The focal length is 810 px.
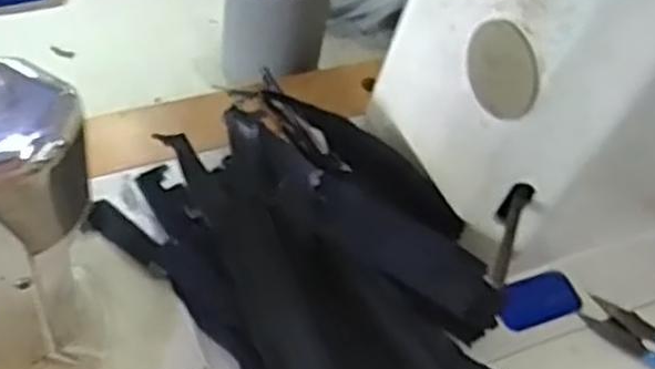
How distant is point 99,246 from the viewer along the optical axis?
17.01 inches

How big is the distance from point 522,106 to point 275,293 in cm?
15.5

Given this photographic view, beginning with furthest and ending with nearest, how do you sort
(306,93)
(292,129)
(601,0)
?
(306,93) → (292,129) → (601,0)

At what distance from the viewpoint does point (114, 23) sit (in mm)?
627

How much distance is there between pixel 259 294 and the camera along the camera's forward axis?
43.0 cm

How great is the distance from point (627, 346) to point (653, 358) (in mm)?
14

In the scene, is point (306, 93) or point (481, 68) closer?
point (481, 68)

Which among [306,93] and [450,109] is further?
[306,93]

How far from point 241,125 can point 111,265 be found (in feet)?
0.351

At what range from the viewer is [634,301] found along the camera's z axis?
50.8 cm

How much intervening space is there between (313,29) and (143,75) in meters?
0.130

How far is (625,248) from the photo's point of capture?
20.43 inches

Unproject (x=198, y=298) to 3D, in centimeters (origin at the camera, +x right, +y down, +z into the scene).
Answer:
(-6.9, 6.1, 42.9)

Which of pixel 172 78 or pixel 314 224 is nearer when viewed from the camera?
pixel 314 224

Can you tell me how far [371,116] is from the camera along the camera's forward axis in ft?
1.725

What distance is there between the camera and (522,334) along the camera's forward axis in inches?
18.59

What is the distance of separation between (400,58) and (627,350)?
0.674 ft

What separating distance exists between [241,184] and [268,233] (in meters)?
0.031

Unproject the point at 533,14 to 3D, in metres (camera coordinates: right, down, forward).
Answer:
(0.089, -0.074, 0.368)

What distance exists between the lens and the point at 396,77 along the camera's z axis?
0.484 meters

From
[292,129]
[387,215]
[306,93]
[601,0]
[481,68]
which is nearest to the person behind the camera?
[601,0]

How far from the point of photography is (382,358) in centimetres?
42.8

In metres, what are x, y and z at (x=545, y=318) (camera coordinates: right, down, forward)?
(0.123, 0.076, 0.485)
